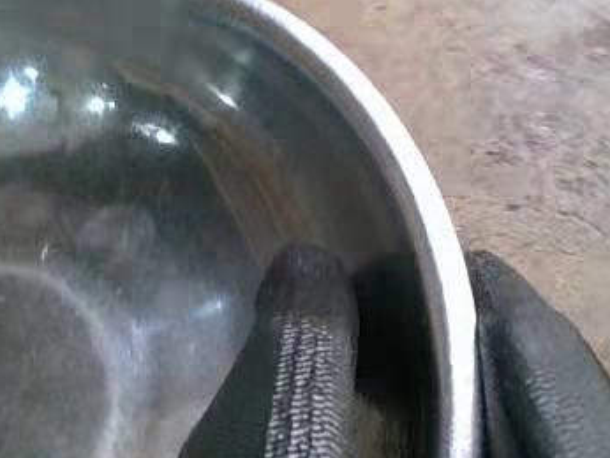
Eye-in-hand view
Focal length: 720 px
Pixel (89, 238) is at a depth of 142 millimeters.
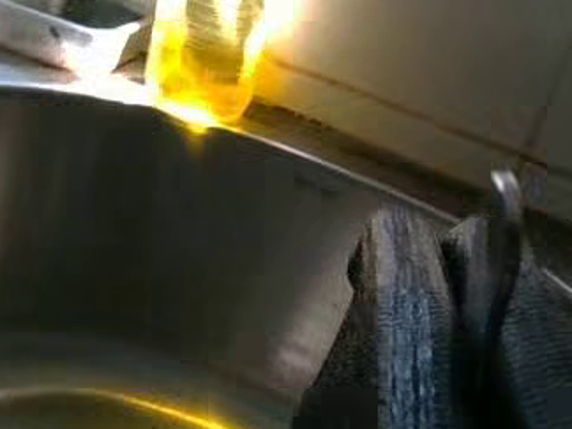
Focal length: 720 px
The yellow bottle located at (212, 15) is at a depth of 435 millimeters.
